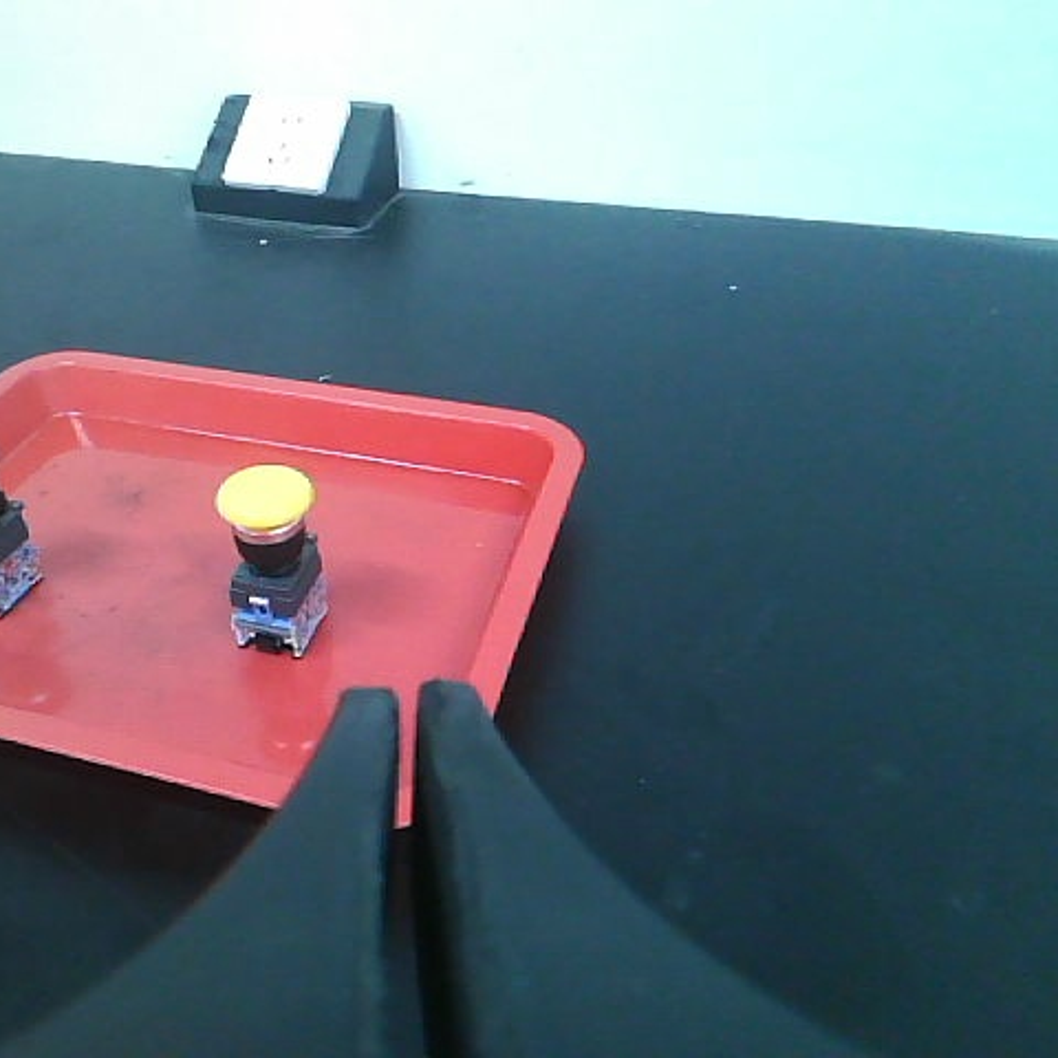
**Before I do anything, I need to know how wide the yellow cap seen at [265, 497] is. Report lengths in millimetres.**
About 39 millimetres

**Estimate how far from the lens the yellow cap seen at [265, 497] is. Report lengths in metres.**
About 0.431 metres

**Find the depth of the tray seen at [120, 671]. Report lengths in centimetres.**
About 46.1 centimetres

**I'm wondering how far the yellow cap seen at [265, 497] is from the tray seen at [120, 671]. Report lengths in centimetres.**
About 10.3 centimetres

